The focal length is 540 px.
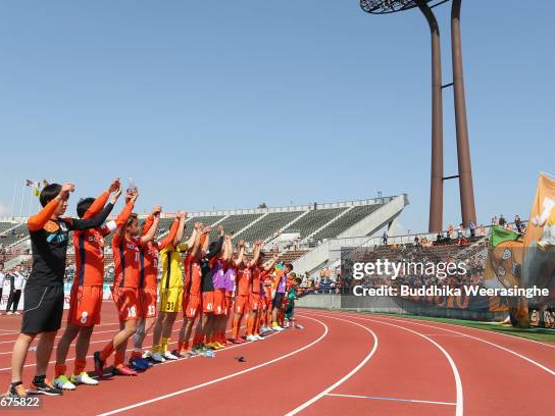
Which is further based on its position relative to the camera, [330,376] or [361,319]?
[361,319]

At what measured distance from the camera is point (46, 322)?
4848 millimetres

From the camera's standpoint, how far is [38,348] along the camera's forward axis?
198 inches

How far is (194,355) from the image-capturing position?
28.2 ft

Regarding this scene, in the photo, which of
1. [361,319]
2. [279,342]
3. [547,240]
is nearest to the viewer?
[279,342]

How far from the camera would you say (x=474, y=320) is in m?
21.7

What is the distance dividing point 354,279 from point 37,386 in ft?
81.7

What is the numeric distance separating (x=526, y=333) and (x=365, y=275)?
12.3 m

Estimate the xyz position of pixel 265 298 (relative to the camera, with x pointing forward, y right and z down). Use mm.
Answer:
(13818, -300, 2323)

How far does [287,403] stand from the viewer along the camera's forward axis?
5.34 meters

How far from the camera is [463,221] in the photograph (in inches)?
1304

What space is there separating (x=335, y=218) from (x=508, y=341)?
37216 mm

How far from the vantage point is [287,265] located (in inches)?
637

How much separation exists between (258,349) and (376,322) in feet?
33.8

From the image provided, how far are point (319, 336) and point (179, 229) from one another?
22.8ft

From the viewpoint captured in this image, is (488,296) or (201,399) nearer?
(201,399)

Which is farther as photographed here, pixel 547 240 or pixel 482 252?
pixel 482 252

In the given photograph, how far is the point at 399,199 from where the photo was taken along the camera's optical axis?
163 feet

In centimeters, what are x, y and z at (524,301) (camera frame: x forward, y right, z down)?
(1837, 851, 321)

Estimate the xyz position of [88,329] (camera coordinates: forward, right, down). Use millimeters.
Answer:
(5695, -1996, 1287)

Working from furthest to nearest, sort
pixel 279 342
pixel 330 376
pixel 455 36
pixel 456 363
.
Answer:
pixel 455 36, pixel 279 342, pixel 456 363, pixel 330 376

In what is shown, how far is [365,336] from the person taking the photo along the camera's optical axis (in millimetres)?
13463

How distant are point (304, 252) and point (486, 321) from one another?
21470 millimetres
